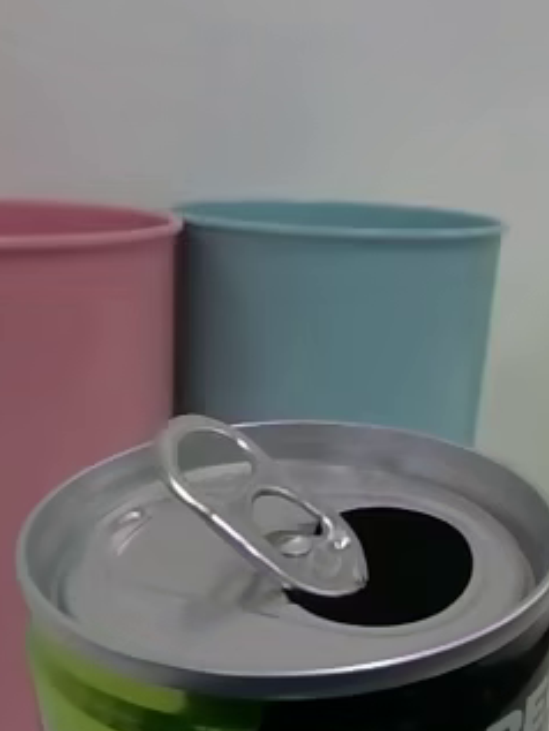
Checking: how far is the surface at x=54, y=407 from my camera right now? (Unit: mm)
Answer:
Around 319 millimeters.
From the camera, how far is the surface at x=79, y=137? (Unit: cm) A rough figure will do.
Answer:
Around 47 centimeters.
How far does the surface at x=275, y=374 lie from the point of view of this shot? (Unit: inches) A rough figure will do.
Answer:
Around 15 inches.
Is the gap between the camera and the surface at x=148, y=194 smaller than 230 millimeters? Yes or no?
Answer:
No.
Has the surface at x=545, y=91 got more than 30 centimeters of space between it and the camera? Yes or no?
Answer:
Yes.
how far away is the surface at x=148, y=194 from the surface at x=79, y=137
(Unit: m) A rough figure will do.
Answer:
Around 0.04 meters.
